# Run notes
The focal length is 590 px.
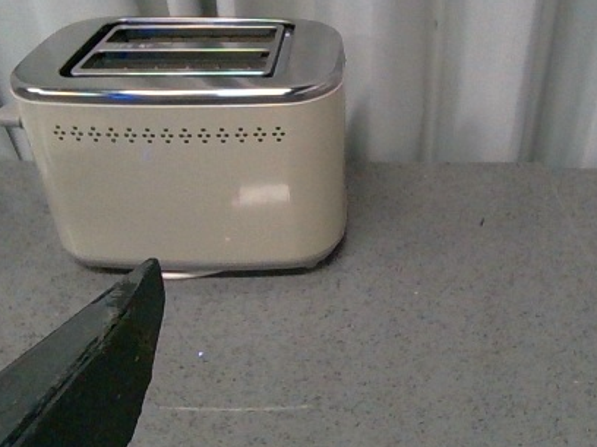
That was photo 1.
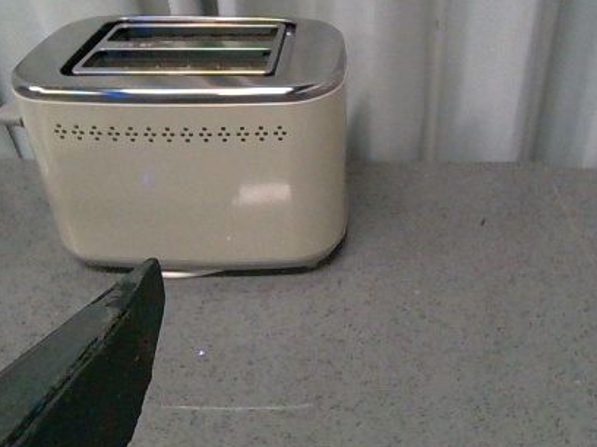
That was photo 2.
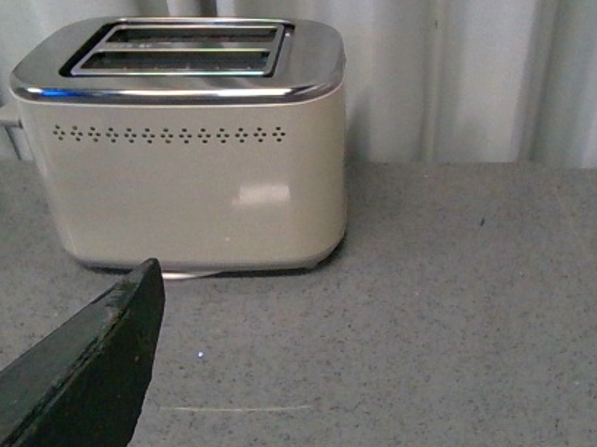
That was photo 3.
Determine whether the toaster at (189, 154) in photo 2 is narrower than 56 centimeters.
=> yes
